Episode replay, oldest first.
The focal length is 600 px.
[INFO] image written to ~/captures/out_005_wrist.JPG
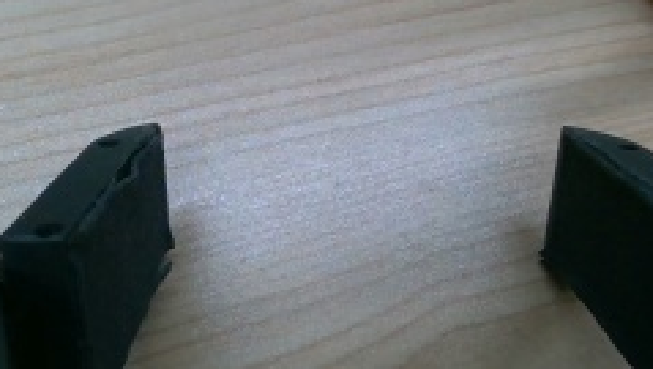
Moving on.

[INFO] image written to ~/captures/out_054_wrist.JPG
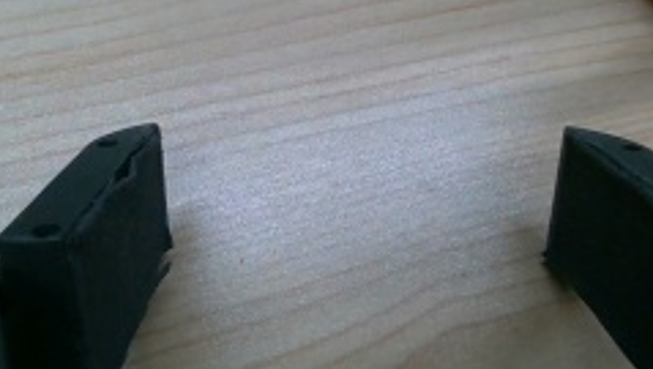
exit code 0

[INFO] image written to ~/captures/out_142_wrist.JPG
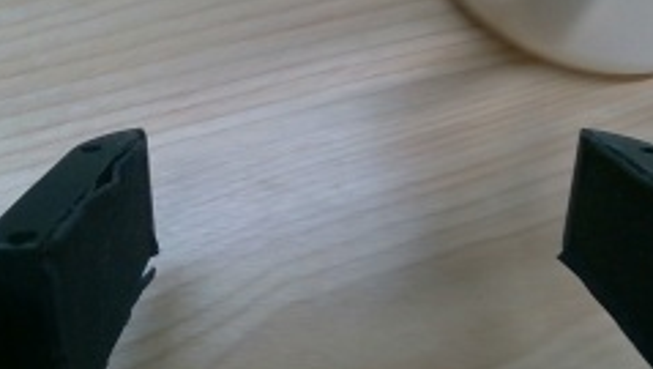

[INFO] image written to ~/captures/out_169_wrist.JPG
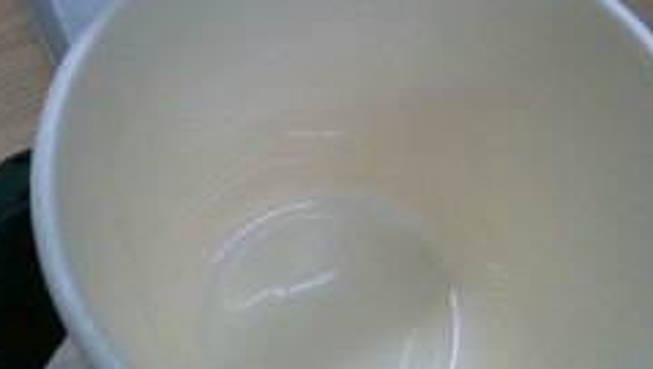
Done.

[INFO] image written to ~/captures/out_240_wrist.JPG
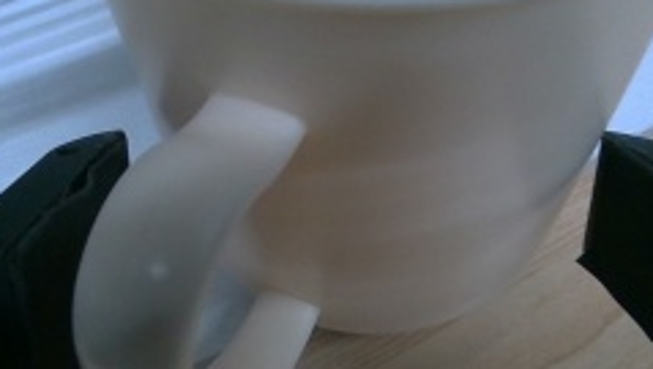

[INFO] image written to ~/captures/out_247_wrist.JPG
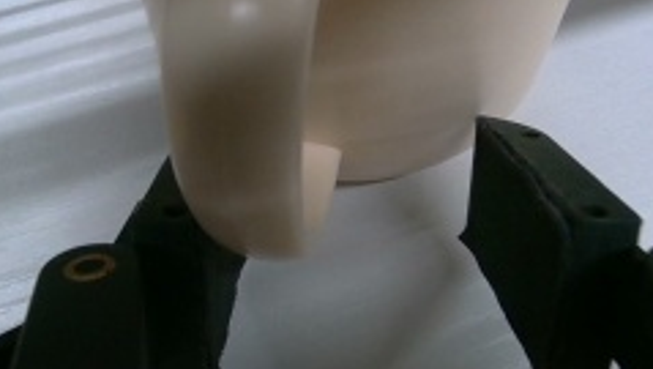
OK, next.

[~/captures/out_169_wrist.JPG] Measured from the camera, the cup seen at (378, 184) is 12 cm away.
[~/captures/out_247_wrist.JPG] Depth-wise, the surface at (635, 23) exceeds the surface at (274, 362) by 3 cm.
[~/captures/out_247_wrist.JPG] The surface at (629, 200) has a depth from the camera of 12 cm.
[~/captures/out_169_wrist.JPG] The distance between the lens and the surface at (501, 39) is 10 cm.
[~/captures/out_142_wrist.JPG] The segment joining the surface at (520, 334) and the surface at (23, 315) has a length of 9 cm.
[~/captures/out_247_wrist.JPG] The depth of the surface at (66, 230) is 12 cm.
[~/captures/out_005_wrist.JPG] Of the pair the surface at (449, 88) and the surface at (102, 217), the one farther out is the surface at (449, 88).
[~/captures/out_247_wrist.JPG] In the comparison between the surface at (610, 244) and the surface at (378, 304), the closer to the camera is the surface at (610, 244).
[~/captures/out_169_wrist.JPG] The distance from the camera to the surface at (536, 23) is 9 cm.
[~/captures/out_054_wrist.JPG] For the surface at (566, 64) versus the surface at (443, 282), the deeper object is the surface at (566, 64).
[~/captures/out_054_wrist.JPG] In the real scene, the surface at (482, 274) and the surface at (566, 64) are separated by 5 cm, point to point.
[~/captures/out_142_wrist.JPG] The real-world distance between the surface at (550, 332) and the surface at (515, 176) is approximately 3 cm.
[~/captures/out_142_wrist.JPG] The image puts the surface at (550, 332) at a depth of 12 cm.
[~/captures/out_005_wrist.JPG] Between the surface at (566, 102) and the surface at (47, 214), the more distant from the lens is the surface at (566, 102).
